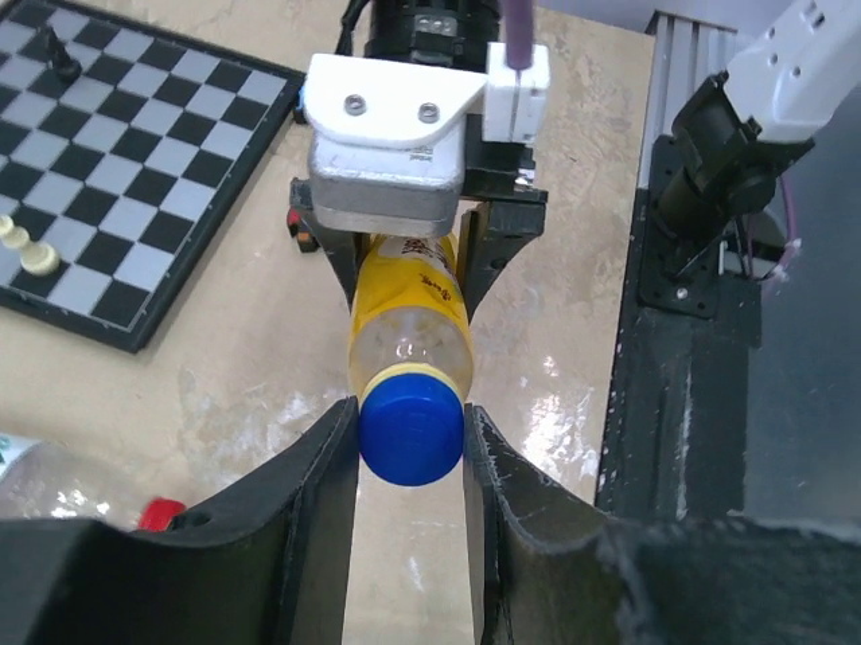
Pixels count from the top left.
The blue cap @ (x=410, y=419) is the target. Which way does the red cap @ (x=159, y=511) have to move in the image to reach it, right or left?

Right.

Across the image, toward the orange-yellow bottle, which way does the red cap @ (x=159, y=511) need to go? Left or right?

Right.

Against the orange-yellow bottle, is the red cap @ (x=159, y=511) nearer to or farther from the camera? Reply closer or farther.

Farther.

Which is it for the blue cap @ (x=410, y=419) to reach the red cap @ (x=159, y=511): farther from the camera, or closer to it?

Farther.

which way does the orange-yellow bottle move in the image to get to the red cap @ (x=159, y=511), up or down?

Down.

